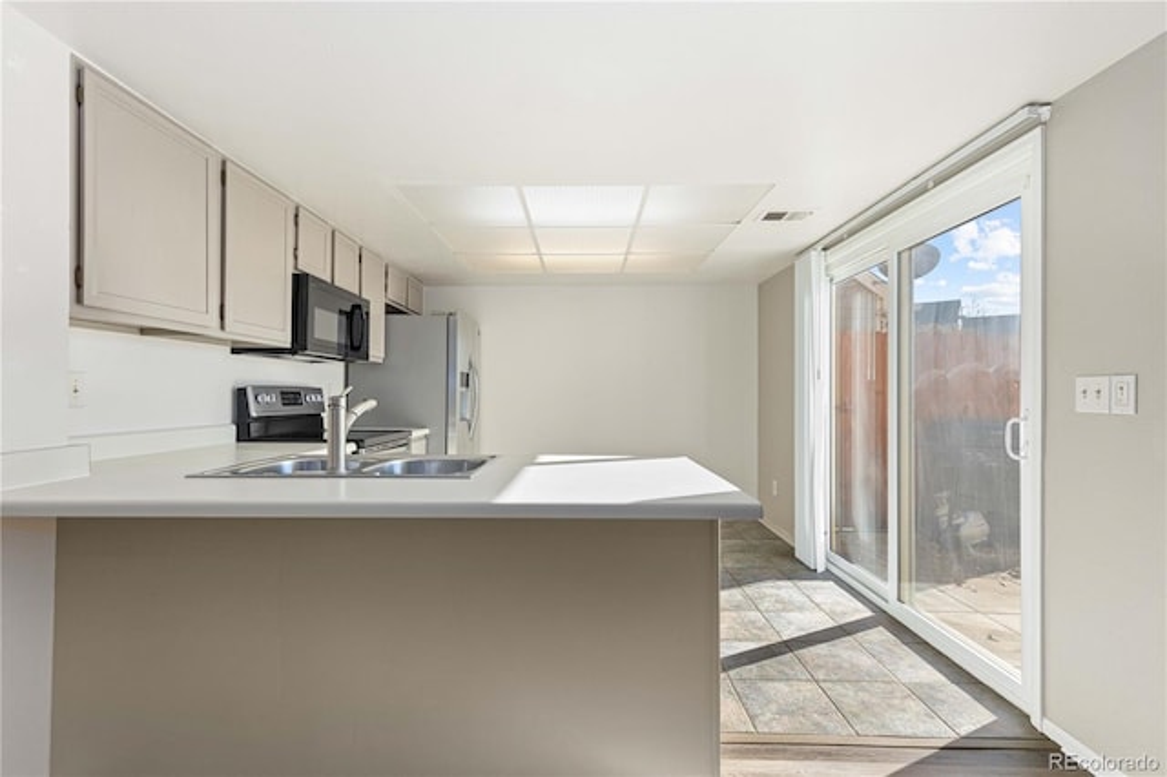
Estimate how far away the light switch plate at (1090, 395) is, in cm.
195.7
